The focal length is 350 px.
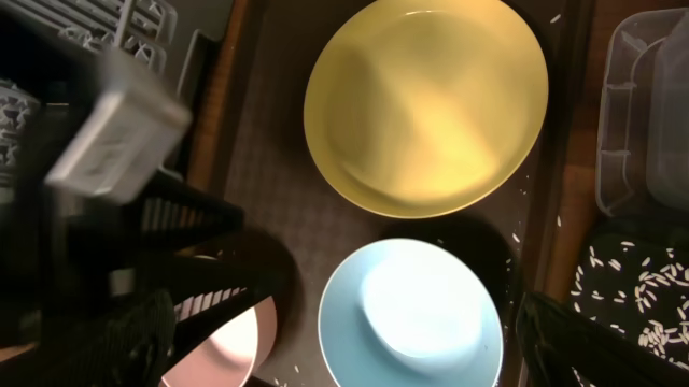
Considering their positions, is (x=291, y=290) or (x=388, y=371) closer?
(x=388, y=371)

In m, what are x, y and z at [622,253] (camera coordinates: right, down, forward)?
(0.181, 0.039, 0.222)

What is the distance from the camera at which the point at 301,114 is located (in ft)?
1.08

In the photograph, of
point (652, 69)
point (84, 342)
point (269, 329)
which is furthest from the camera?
point (269, 329)

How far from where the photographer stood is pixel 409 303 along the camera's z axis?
267 mm

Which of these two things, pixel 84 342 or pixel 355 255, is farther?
pixel 355 255

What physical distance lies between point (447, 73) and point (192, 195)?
21.0cm

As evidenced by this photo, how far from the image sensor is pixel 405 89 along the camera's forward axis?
28.9cm

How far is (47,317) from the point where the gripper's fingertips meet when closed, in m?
0.10

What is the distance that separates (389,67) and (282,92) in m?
0.11

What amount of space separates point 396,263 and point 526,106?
0.483ft

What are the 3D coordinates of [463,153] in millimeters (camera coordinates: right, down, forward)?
(93, -29, 265)

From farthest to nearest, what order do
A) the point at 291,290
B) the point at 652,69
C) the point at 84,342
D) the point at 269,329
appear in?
1. the point at 291,290
2. the point at 269,329
3. the point at 652,69
4. the point at 84,342

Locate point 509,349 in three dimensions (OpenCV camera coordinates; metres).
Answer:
(0.116, 0.109, 0.239)

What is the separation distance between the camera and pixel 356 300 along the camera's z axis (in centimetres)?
27.5

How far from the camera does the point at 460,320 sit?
25.1 centimetres

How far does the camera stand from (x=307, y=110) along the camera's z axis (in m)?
0.30

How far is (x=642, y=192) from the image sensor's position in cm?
22.1

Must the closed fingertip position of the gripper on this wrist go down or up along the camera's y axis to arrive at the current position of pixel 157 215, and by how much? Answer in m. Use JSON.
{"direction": "up", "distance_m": 0.023}

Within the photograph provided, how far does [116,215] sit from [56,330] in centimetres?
4.8

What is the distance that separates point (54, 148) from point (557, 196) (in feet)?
0.89

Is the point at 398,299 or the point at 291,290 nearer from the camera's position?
the point at 398,299

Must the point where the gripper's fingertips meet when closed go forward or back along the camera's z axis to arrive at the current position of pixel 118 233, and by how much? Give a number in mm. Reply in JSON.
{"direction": "forward", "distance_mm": 47}

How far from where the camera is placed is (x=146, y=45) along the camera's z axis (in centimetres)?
32.0

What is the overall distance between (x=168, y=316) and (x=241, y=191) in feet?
0.85

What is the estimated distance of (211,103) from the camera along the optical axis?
373 mm

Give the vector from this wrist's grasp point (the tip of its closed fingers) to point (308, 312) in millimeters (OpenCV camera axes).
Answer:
(-28, 70, 208)
